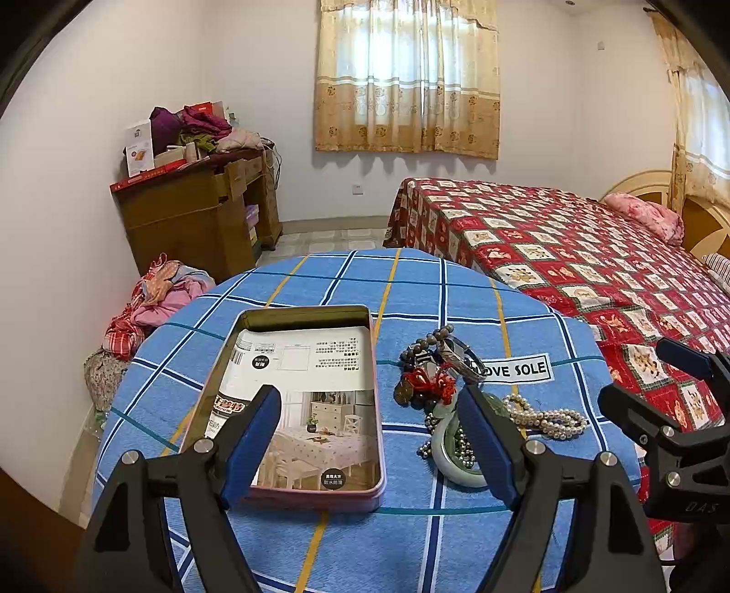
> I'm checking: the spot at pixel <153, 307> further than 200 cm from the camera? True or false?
False
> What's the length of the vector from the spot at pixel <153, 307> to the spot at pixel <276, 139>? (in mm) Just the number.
1593
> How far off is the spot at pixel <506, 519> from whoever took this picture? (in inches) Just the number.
5.7
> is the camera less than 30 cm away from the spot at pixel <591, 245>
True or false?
False
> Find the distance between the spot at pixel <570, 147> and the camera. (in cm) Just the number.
178.8
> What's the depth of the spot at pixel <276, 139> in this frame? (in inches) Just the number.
70.3
